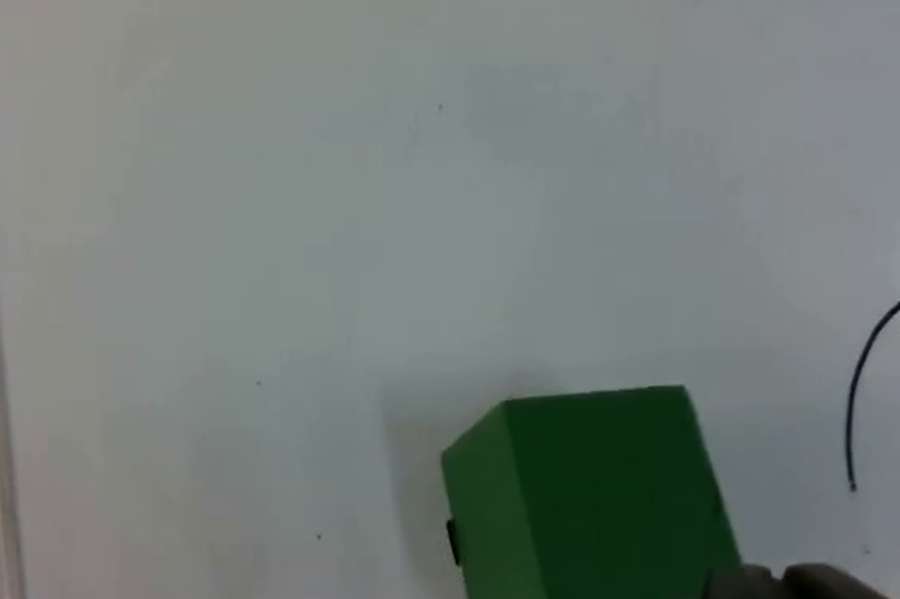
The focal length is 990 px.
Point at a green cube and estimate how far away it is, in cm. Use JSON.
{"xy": [588, 517], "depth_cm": 22.5}
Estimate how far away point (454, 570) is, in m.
0.269
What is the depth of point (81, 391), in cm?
26.4
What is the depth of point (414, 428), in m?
0.282
